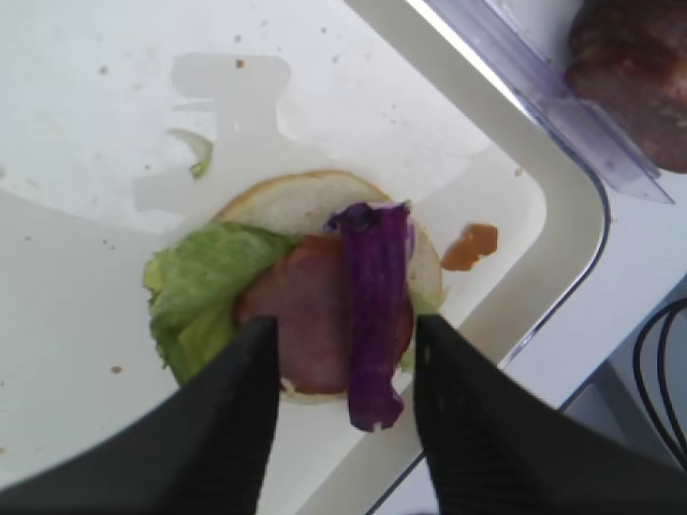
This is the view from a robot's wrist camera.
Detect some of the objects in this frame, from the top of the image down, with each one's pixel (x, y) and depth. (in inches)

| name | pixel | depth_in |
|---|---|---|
| clear plastic container | [491, 29] | 7.1 |
| brown meat piece | [630, 56] | 6.2 |
| white tray | [125, 127] | 6.9 |
| round bread slice | [301, 204] | 7.1 |
| purple cabbage piece | [378, 241] | 6.5 |
| brown sauce blob | [477, 241] | 8.2 |
| green lettuce leaf | [194, 283] | 6.1 |
| pink ham slice | [306, 291] | 6.9 |

